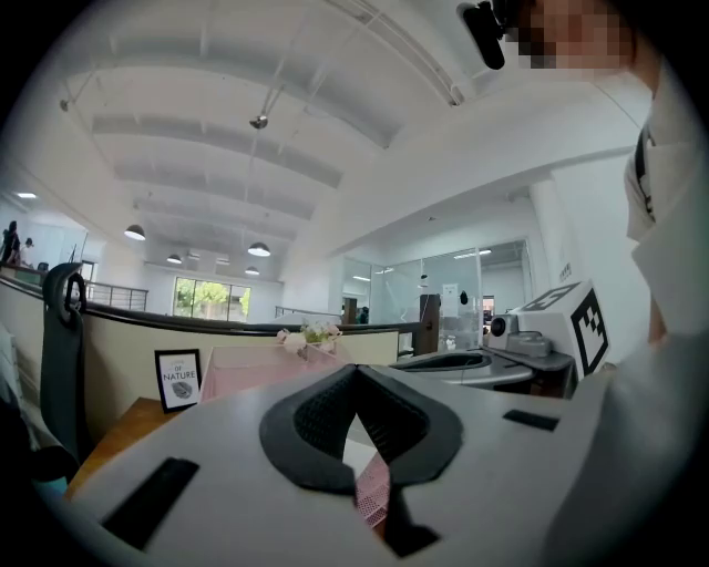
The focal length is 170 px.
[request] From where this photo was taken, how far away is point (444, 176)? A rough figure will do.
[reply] 142 centimetres or so.
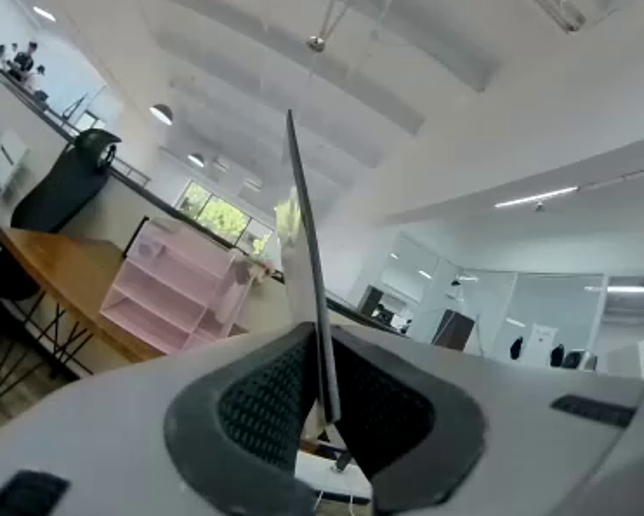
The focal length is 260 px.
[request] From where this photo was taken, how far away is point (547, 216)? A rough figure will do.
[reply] 258 centimetres or so.
